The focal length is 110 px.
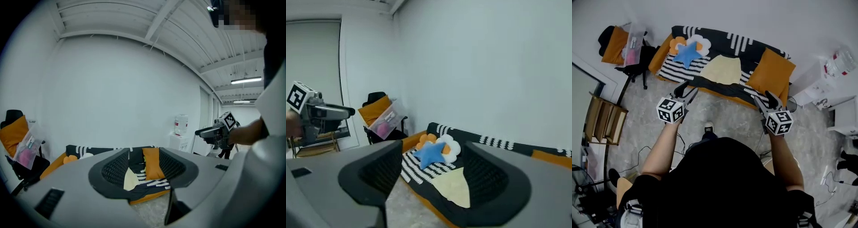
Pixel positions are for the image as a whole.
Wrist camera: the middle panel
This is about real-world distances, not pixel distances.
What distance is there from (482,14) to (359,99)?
7.044 ft

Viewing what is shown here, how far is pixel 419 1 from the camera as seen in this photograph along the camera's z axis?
1.240m

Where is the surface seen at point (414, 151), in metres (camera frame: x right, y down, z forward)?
(-0.179, 0.482, 1.450)

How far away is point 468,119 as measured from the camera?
118.4 cm

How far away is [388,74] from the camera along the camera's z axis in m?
2.028

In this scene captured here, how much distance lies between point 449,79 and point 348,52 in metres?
1.803

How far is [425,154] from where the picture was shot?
3.915 ft

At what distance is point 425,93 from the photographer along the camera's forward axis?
1643mm

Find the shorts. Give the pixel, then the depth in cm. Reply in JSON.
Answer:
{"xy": [452, 187], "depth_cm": 87.9}

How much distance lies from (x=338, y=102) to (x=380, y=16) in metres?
1.884

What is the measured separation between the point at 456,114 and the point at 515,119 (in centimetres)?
62.3

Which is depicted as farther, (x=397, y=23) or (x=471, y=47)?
(x=397, y=23)

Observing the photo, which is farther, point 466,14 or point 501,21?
point 466,14

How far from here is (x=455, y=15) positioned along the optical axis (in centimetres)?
90.5

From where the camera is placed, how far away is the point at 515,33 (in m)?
0.580

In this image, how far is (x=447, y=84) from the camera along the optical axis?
4.181 feet

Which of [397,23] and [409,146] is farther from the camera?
[397,23]

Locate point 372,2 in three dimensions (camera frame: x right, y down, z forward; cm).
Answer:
(-121.6, -214.4, 144.9)
